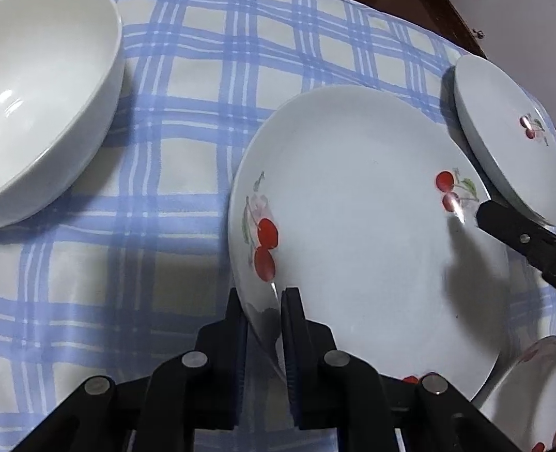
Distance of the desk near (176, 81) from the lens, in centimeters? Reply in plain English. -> From the viewpoint of this photo, the desk near (176, 81) is 15.6 cm away.
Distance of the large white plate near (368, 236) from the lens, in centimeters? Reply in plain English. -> From the viewpoint of this photo, the large white plate near (368, 236) is 16.7 cm away.
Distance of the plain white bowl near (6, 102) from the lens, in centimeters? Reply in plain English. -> From the viewpoint of this photo, the plain white bowl near (6, 102) is 12.1 cm away.
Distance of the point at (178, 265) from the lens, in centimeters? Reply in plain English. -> From the viewpoint of this photo, the point at (178, 265) is 13.5 cm away.
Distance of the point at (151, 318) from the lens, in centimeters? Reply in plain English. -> From the viewpoint of this photo, the point at (151, 318) is 12.6 cm away.
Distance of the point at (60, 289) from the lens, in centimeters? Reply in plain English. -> From the viewpoint of this photo, the point at (60, 289) is 11.5 cm away.
